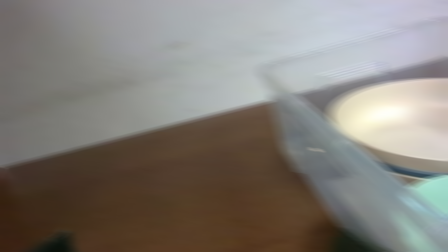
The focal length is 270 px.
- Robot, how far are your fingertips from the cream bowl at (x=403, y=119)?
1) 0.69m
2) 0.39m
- 2)
